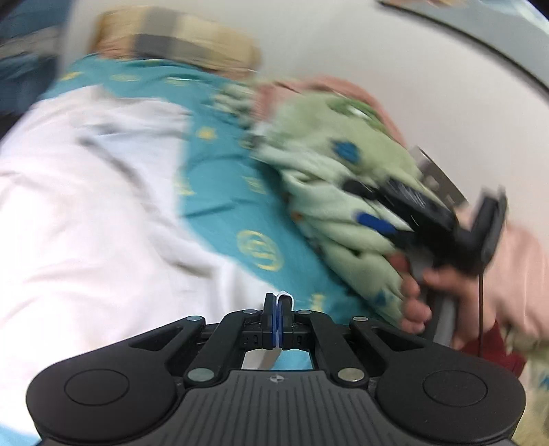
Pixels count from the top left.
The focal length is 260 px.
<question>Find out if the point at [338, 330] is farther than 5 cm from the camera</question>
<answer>Yep.</answer>
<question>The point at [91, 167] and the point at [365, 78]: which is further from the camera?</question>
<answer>The point at [365, 78].</answer>
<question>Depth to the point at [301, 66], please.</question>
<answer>Around 124.5 cm.</answer>
